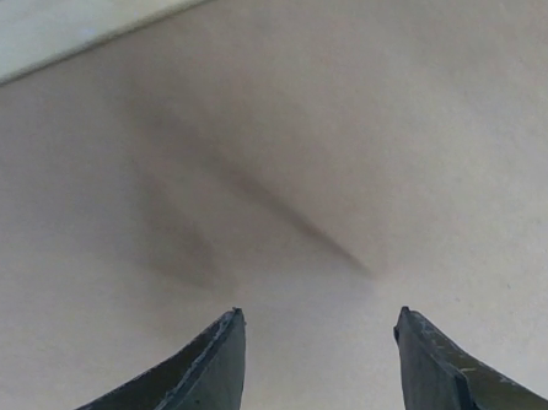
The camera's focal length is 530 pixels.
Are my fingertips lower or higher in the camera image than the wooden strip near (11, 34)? Lower.
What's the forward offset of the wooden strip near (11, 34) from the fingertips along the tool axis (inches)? 1.6 in.
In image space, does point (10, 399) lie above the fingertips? No.
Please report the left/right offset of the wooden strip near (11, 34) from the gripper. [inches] 2.9 in left.
